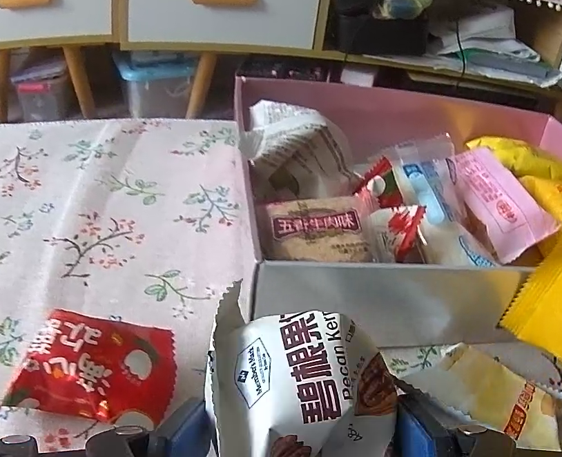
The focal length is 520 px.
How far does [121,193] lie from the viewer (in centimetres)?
29.7

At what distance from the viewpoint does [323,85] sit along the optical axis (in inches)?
13.38

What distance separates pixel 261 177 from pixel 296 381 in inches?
5.75

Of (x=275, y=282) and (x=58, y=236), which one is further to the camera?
(x=58, y=236)

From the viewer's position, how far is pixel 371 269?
0.609ft

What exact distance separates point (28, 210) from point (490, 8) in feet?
3.45

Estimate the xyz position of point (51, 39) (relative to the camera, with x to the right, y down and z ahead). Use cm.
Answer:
(-45.5, -38.4, 90.9)

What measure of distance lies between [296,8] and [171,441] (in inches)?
36.95

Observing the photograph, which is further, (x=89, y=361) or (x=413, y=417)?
(x=89, y=361)

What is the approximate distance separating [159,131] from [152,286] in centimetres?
16.2

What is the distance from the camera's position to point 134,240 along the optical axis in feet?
0.87

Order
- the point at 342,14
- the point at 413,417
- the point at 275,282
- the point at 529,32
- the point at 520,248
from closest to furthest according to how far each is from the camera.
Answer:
the point at 413,417 → the point at 275,282 → the point at 520,248 → the point at 342,14 → the point at 529,32

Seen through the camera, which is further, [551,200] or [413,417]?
[551,200]

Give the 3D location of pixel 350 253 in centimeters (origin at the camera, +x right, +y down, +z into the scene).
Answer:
(2.7, 1.0, 19.8)

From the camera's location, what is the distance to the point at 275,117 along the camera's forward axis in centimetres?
27.7

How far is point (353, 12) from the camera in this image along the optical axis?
92.2 cm

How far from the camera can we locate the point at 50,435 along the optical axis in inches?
6.63

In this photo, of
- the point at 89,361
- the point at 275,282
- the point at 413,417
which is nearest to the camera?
the point at 413,417

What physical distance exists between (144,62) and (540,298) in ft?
3.35

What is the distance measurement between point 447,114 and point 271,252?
22.6 centimetres

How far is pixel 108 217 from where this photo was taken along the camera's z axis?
0.28m

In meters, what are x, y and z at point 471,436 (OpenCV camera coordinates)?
(0.038, 0.041, 0.092)

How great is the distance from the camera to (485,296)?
200 millimetres
